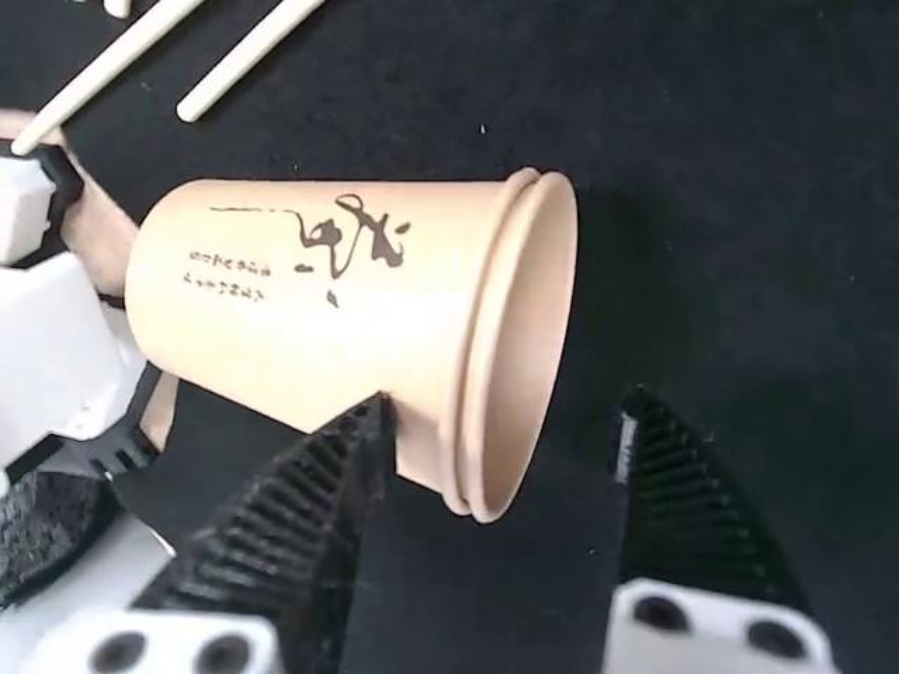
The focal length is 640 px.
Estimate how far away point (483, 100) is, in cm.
16.1
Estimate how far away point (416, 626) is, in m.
0.270
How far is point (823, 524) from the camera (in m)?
0.190
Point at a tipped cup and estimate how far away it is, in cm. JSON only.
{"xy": [353, 311], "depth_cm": 13.7}
